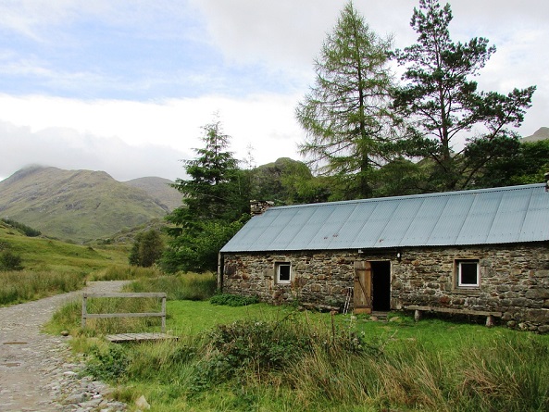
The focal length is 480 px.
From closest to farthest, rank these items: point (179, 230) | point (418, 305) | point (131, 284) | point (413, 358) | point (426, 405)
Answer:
point (426, 405) < point (413, 358) < point (418, 305) < point (131, 284) < point (179, 230)

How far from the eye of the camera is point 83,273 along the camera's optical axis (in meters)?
35.0

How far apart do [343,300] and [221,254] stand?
273 inches

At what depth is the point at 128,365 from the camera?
845 centimetres

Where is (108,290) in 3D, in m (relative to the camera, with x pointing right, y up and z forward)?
(-8.52, -4.34, 25.19)

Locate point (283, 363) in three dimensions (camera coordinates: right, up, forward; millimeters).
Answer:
(156, -2593, 7972)

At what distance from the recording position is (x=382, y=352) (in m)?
8.03

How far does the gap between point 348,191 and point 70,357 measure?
1940 cm

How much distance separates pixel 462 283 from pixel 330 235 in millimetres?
5591

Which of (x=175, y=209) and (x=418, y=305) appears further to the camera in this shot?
(x=175, y=209)

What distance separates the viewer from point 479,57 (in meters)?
25.4

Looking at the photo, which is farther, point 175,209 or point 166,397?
point 175,209

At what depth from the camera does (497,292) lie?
14.4 metres

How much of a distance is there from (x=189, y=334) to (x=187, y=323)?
4.09m

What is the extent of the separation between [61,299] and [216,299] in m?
6.72

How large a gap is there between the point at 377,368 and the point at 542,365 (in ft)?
7.57

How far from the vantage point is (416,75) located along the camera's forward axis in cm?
2605

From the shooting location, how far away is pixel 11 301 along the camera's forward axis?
20.0 meters

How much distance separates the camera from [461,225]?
52.6 feet

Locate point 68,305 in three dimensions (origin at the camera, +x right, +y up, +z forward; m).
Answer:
(-6.39, -3.09, 15.28)

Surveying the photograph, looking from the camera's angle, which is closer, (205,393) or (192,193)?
(205,393)

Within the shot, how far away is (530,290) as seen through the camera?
13784 millimetres

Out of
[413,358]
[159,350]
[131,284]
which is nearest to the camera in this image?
[413,358]
